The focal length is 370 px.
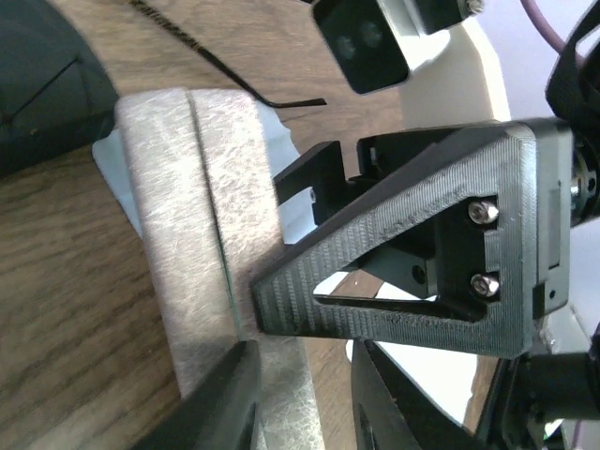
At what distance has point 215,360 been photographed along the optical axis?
92 mm

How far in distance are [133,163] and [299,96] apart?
23.5 centimetres

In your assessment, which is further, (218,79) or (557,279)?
(218,79)

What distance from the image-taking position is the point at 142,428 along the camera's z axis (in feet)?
0.488

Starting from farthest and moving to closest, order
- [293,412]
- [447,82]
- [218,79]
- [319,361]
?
[218,79] > [319,361] > [447,82] > [293,412]

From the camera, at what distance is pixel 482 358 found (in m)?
0.356

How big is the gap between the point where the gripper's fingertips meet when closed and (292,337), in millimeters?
8

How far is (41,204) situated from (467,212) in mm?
162

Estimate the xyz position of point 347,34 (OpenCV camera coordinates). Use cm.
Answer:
(1.7, -7.5, 14.1)

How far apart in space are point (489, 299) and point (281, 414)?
0.066 m

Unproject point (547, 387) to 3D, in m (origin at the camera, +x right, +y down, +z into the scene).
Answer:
(0.236, 0.154, 0.351)

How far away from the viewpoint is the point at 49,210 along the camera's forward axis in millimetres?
152

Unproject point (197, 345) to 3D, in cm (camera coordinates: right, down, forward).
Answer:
(-2.6, 2.9, 9.0)

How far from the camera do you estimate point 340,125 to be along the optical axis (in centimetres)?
32.2

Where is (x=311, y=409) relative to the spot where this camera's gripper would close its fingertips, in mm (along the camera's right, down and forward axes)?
(2, 18, 11)

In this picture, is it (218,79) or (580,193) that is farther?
(218,79)

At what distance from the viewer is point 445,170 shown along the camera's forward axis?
9.1 centimetres

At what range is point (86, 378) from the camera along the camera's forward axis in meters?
0.142

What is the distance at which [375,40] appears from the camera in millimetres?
133

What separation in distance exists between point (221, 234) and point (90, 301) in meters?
0.096

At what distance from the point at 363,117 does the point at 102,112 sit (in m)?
0.254

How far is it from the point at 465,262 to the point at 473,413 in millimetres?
276

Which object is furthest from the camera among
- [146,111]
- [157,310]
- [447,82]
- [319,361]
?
[319,361]

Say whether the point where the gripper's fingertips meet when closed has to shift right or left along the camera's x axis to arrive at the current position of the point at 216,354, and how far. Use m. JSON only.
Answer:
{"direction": "left", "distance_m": 0.023}

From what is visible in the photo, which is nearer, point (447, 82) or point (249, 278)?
point (249, 278)

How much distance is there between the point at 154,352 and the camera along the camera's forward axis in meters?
0.161

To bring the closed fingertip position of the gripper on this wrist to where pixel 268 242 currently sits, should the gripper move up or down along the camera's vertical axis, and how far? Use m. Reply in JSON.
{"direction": "up", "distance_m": 0.031}
